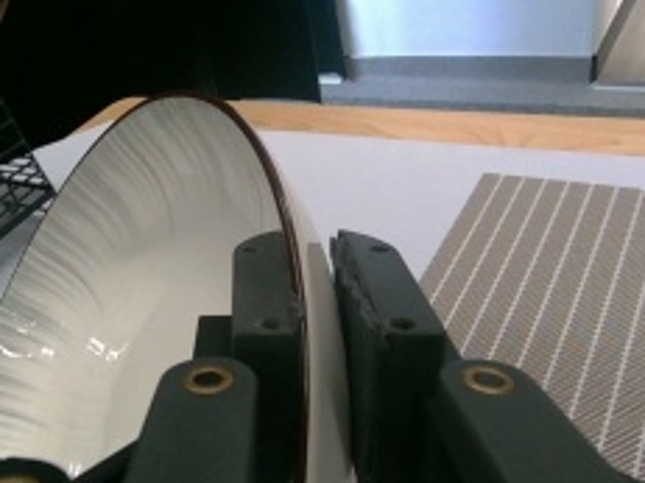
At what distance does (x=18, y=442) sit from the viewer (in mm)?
182

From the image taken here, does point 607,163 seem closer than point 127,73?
Yes

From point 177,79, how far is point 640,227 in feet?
4.826

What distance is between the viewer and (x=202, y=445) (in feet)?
0.195

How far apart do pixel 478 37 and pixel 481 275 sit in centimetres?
165.0

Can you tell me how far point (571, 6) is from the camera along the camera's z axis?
165.0cm

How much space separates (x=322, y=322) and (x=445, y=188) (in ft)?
1.057

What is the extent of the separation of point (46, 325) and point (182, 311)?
51 mm

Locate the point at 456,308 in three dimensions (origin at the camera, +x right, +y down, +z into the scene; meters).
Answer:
(0.066, 0.034, 0.313)

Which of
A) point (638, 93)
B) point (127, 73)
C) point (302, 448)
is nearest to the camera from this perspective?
point (302, 448)

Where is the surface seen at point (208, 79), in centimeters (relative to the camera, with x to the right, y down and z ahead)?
(-32.8, -46.0, 170.5)

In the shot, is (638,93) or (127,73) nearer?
(127,73)

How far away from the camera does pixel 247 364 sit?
0.076 meters

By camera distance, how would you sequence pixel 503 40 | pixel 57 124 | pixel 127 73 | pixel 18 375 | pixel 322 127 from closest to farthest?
pixel 18 375, pixel 322 127, pixel 57 124, pixel 127 73, pixel 503 40

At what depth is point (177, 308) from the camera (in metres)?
0.191

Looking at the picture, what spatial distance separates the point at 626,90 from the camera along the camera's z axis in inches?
65.30

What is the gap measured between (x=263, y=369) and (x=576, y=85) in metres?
1.865

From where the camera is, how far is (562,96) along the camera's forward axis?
5.652ft

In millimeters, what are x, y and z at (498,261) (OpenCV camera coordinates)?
(92, 11, 335)

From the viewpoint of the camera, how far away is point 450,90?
1.885 m

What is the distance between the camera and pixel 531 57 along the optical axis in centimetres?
176.2

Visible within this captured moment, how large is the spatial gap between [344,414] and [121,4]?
156.8 cm

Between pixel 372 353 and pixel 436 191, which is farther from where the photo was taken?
pixel 436 191
